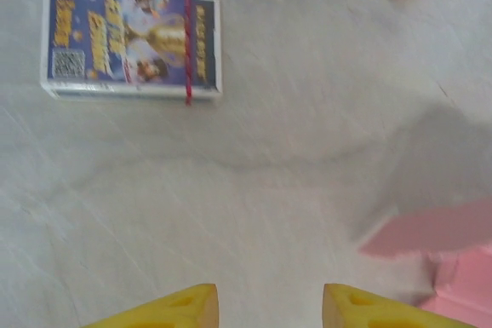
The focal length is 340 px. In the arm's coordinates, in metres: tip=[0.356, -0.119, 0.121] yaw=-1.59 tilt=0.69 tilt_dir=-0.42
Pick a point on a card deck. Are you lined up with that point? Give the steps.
Card deck: pixel (132, 39)
Where the gripper would land if lowered vertically: (213, 268)
Gap right in the picture ≈ -0.048 m
Gap up in the picture ≈ 0.119 m
Picture right, in the arm's axes = (cos(yaw), sin(yaw)) = (cos(-1.59), sin(-1.59)) = (-0.019, -1.000)
Picture up, in the arm's axes = (-sin(yaw), cos(yaw)) = (1.000, -0.019)
Move = gap right * picture right + gap up * picture up = -0.048 * (-0.019, -1.000) + 0.119 * (1.000, -0.019) = (0.120, 0.046) m
New position = tip + move = (0.356, -0.119) + (0.120, 0.046) = (0.476, -0.073) m
Length of the move = sqrt(0.120^2 + 0.046^2) = 0.129 m
Lined up (within 0.02 m)? 0.129 >= 0.02, so no
